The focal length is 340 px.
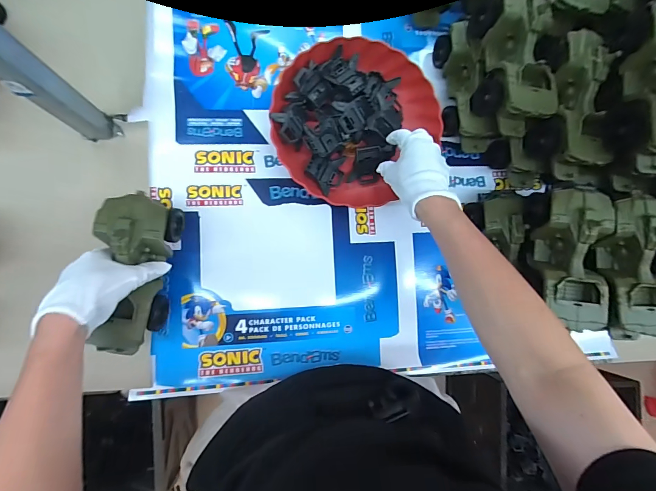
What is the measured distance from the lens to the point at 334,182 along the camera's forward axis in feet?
1.718

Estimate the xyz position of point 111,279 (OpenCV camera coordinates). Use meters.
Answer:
(-0.227, 0.036, 0.360)

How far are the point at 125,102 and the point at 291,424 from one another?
1.544 ft

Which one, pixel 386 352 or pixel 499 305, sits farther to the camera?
pixel 386 352

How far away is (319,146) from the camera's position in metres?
0.496

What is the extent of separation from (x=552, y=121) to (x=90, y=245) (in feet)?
2.194

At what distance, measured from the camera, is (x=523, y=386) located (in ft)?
0.988

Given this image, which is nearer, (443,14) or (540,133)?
(540,133)

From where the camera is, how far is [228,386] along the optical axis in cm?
49.1

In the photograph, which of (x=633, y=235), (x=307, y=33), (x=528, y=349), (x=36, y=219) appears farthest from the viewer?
(x=307, y=33)

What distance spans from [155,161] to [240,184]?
0.122 meters

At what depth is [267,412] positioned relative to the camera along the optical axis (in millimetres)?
344

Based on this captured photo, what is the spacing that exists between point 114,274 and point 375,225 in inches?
13.67

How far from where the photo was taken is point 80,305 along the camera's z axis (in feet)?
1.070

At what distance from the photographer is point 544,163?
0.476m

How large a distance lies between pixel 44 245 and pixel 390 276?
0.505m

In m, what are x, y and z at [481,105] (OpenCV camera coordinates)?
(0.209, -0.192, 0.472)

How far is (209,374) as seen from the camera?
48.8 cm

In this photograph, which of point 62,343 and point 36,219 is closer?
point 62,343

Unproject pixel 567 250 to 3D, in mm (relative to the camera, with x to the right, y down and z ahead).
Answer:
(299, 6, 431)

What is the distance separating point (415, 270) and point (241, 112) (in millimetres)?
358

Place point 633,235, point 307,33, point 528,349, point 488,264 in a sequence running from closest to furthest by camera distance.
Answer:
point 528,349
point 488,264
point 633,235
point 307,33

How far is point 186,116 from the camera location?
507mm
